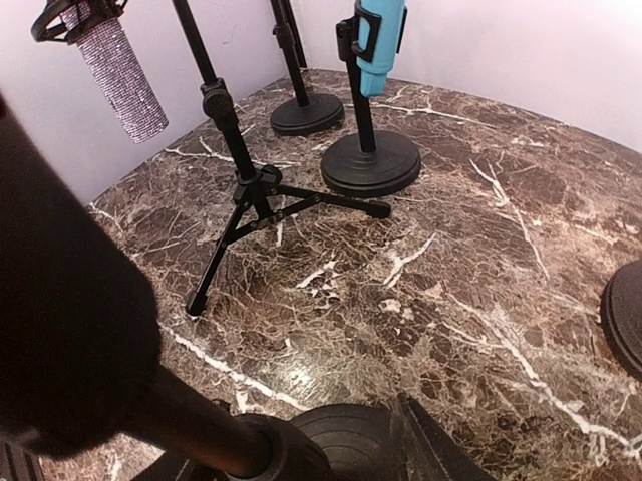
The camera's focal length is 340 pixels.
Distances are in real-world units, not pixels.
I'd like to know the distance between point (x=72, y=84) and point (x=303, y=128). Looks like 39.9 cm.
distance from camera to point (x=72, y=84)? It's roughly 43.3 cm from the lens.
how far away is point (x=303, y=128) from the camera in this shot Somewhere near 45.4 cm.
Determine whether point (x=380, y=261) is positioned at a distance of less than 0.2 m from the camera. Nope.
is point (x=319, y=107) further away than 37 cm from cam Yep.
